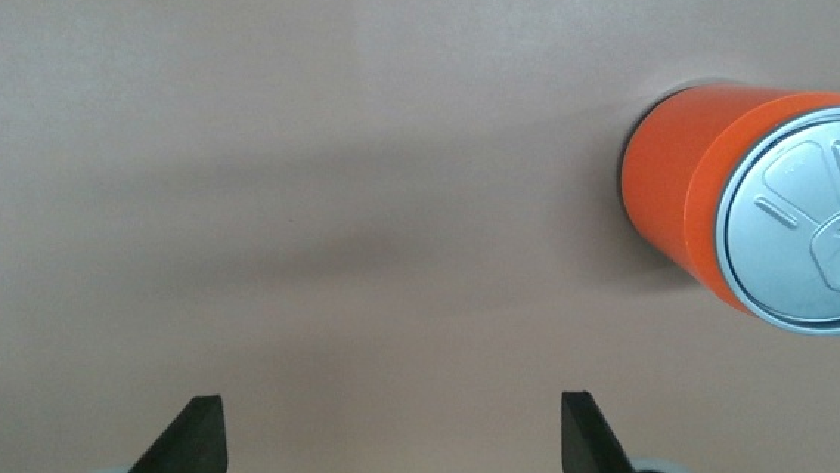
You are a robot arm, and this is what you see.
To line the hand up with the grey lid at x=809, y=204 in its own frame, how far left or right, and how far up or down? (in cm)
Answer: 27.7 right, 2.4 up
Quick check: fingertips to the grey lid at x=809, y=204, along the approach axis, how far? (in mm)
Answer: 233
